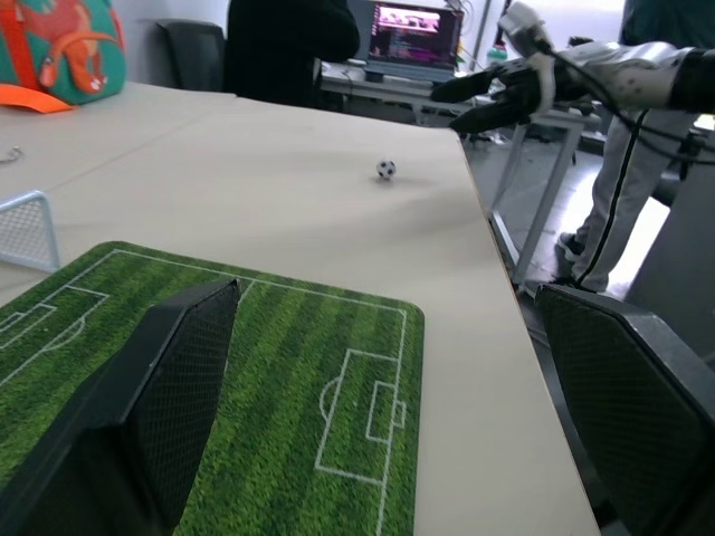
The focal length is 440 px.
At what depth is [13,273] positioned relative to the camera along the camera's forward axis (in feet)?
0.911

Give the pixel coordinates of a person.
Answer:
[644,168]

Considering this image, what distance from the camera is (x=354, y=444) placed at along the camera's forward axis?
0.199 m

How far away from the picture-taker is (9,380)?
202mm

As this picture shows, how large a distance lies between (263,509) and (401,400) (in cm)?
8.7

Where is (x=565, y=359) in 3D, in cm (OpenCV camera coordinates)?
(4.3, 1.9, 9.1)

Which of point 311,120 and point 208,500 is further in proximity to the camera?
point 311,120

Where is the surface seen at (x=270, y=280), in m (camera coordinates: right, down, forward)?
(-0.060, 0.008, 0.304)

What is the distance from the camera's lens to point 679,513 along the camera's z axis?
61 millimetres

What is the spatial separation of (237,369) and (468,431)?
122mm

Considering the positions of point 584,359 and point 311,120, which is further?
point 311,120

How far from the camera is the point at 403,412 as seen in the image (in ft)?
0.719

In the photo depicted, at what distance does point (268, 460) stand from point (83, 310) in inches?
5.84

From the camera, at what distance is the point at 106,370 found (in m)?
0.063

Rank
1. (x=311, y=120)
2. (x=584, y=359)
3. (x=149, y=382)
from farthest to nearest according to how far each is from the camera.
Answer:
(x=311, y=120) → (x=584, y=359) → (x=149, y=382)

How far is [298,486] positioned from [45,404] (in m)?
0.119

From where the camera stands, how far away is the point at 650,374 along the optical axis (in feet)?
0.214

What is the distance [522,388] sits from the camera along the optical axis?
0.252m
